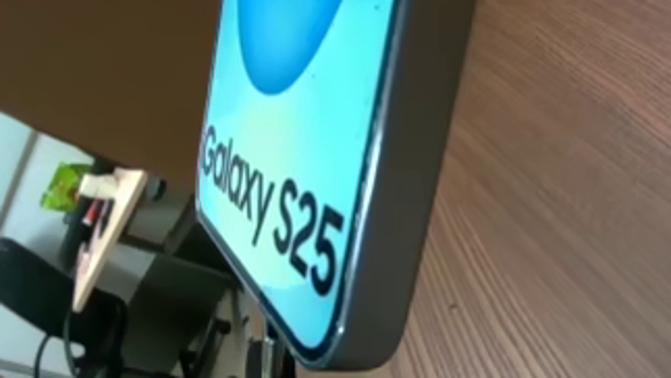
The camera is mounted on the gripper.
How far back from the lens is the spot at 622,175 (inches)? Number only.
15.8
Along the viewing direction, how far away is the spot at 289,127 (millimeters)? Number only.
79
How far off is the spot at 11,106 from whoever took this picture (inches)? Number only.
31.3
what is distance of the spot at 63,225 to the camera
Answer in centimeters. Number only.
289.8
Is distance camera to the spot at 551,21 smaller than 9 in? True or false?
false
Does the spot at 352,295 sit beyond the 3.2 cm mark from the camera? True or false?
true
